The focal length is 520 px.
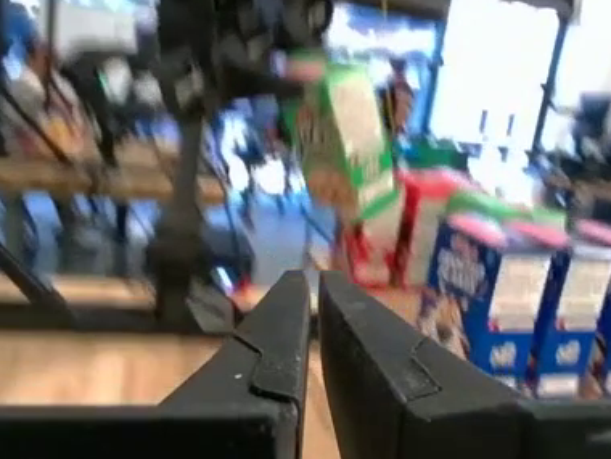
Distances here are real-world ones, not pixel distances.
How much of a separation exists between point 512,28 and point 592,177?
1536mm

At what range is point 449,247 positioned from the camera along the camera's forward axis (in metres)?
0.38

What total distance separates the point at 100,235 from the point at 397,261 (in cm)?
264.2

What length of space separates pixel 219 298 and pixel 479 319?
1.564 ft

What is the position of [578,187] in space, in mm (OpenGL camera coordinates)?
(1911, 299, -3774)

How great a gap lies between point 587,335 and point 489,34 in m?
4.76

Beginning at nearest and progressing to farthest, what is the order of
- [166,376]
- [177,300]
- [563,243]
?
[563,243] → [166,376] → [177,300]

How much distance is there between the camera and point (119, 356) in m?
0.63

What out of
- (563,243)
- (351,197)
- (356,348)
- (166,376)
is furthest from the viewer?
(166,376)

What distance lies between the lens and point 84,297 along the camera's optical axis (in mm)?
740

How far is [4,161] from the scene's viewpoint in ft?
5.33

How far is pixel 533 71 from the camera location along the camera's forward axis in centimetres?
461.0

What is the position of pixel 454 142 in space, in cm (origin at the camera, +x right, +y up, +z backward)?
(133.4, 79.0, -477.6)

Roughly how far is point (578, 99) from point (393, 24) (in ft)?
5.45

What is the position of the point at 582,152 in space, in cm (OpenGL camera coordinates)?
(213.0, 59.9, -412.1)

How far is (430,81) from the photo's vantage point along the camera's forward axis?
15.354 ft

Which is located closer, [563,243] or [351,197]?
[563,243]

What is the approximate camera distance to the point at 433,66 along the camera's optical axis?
464.8 centimetres

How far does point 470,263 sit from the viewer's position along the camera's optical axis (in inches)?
14.12

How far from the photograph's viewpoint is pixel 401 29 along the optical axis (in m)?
4.55

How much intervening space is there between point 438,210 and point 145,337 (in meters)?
0.41

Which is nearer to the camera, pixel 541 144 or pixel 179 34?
pixel 179 34

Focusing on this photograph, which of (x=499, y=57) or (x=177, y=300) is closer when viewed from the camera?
(x=177, y=300)
